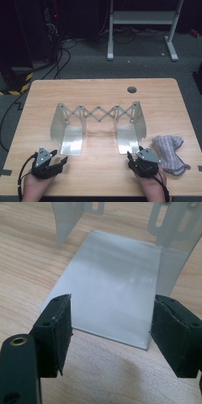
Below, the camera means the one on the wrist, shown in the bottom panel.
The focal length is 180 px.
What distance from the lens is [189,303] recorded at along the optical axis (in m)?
0.161

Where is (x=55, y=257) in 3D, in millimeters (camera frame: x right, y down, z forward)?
(-47, -47, 186)

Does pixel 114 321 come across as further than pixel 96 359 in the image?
Yes

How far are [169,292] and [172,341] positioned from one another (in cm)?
9.5

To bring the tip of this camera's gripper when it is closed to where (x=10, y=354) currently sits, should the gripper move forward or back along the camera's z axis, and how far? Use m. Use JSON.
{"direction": "back", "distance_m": 0.053}

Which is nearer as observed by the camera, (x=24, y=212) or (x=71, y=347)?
(x=71, y=347)

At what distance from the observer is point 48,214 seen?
241mm

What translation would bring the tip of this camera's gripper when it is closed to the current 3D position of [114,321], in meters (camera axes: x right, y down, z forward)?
(0.004, 0.008, 0.030)

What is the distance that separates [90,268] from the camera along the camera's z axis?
0.589 ft

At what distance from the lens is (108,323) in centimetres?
14.0

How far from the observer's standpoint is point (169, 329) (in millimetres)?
84

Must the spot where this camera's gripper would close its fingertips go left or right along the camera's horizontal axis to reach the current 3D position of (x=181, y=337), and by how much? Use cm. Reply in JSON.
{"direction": "right", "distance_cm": 2.6}

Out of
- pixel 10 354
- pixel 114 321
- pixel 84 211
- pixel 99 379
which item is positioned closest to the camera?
pixel 10 354

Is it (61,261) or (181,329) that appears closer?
(181,329)

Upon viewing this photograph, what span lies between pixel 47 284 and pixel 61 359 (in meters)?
0.096

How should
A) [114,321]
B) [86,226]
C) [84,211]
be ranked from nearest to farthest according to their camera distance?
[114,321], [86,226], [84,211]

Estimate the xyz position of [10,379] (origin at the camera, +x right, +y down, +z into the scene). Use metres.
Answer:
(-0.025, 0.021, 0.050)

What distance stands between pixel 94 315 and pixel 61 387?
5.7 cm

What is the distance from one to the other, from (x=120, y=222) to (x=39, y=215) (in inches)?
4.25

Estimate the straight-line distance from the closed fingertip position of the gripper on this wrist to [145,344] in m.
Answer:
0.039

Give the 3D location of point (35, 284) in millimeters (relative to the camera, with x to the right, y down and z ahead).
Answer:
(-57, -16, 159)

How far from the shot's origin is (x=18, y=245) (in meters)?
0.193

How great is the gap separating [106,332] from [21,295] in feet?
0.252

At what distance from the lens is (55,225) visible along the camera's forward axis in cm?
22.5

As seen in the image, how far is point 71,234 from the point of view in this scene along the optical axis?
216 mm

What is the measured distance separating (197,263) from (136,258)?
0.067 m

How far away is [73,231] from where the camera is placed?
8.69 inches
